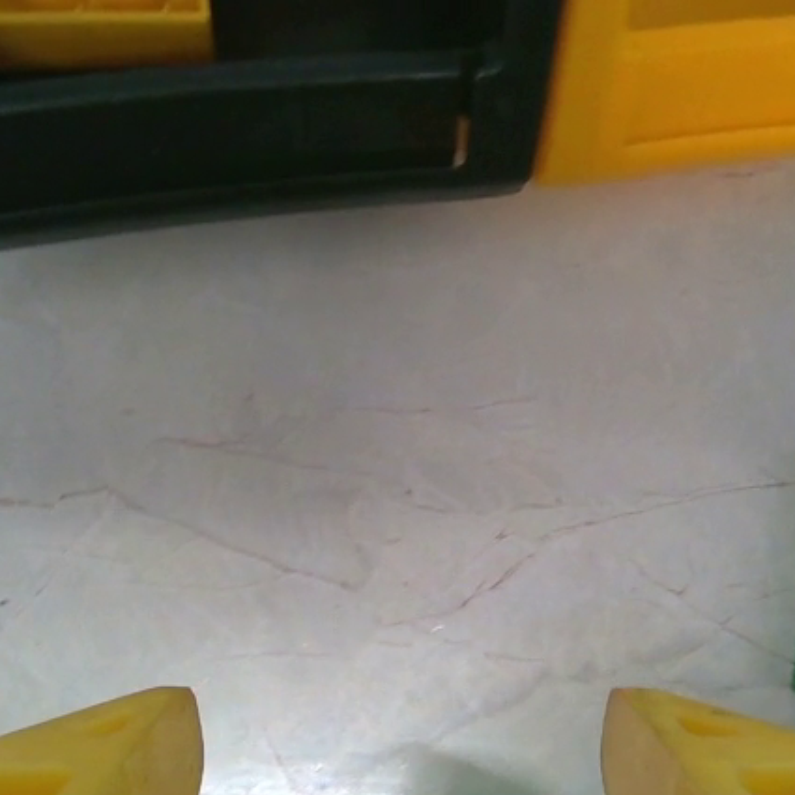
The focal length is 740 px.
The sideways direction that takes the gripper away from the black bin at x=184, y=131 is right.
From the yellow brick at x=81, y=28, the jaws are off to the right as seen in the photo.
